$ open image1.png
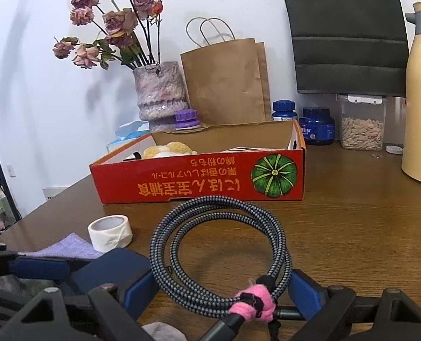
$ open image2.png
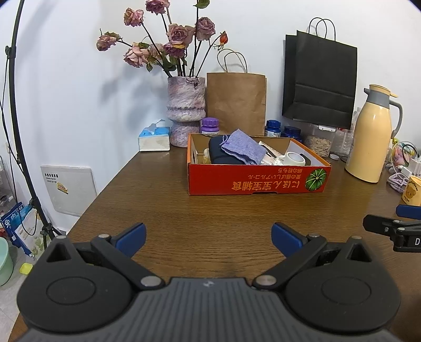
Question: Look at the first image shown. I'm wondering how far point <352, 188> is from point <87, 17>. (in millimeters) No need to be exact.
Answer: 746 millimetres.

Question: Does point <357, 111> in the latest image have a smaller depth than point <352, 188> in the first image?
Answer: No.

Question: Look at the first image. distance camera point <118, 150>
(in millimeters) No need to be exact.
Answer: 469 millimetres.

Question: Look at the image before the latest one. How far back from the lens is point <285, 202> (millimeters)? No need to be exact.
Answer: 325 millimetres.

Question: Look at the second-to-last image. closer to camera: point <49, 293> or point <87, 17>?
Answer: Point <49, 293>.

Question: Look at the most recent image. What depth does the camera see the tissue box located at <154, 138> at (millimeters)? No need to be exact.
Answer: 600 millimetres.

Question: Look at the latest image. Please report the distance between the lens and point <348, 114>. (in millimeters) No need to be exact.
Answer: 559 millimetres.

